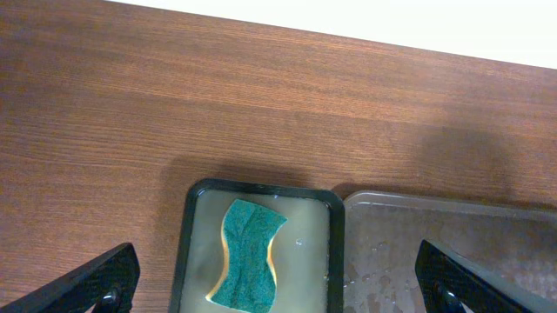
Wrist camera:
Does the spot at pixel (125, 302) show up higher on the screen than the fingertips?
no
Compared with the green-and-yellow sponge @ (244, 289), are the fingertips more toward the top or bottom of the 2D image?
top
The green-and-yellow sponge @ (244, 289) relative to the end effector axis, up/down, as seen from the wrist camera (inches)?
down: 7.5
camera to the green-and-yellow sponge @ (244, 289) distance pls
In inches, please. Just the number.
12.0
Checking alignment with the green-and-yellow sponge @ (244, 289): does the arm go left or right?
left
